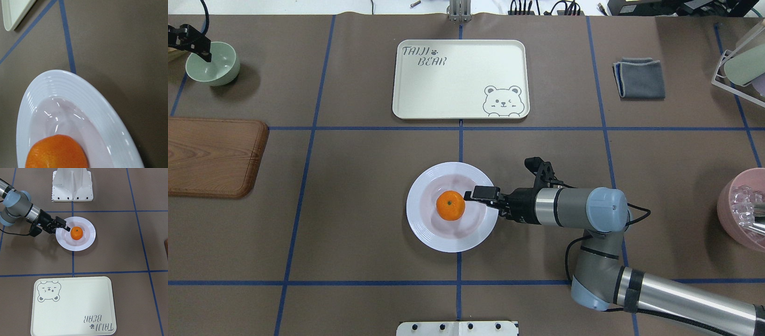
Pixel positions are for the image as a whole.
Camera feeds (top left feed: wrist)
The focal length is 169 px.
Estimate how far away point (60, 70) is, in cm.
17.6
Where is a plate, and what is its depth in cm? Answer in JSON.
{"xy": [60, 84], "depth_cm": 18.0}
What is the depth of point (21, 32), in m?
0.346
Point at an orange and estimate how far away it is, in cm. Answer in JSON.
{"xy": [56, 153], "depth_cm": 17.1}
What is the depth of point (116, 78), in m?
0.165
